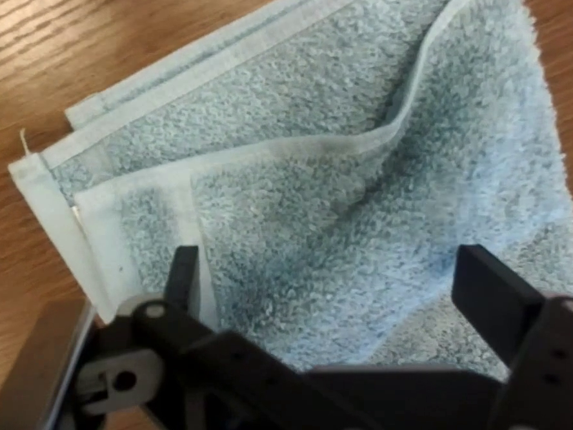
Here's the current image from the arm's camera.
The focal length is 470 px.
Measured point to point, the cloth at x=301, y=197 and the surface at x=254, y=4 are three inches apart.
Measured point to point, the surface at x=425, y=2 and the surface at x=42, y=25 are six inches apart.
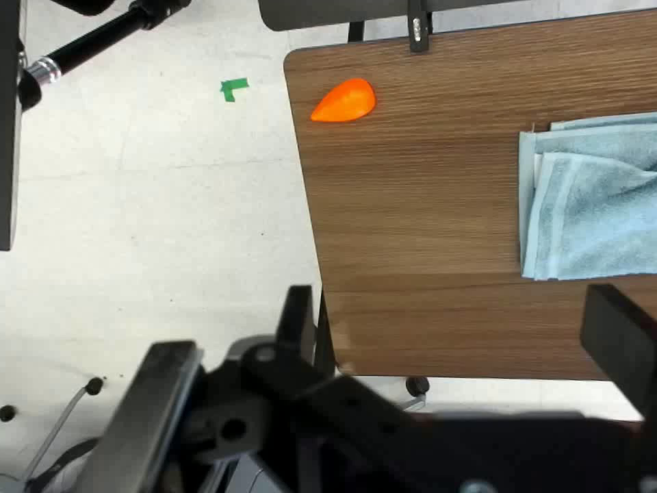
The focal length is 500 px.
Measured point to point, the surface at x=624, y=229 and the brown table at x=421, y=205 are nine inches apart.
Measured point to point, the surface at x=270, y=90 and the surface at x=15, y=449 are eighty-five inches apart.
